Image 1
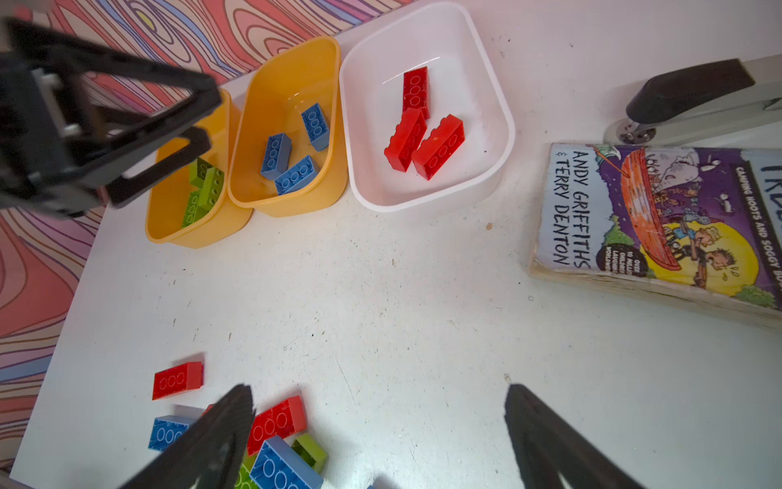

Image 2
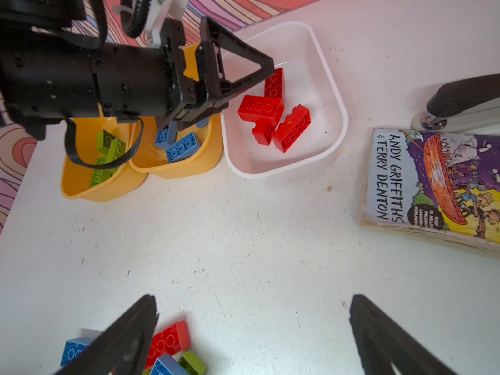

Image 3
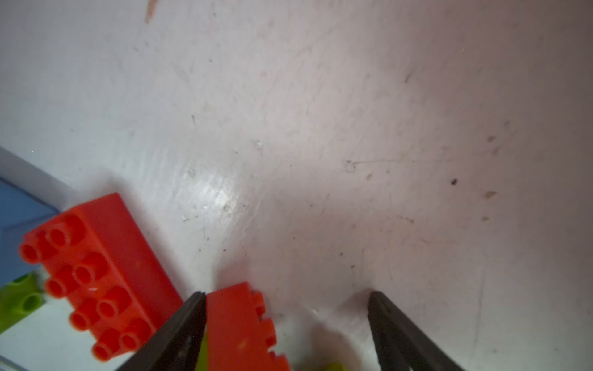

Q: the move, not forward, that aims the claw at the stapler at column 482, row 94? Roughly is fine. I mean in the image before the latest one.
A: Move the gripper 10 in right and 3 in up.
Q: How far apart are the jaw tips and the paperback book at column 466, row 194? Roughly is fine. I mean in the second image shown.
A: 10 in, roughly.
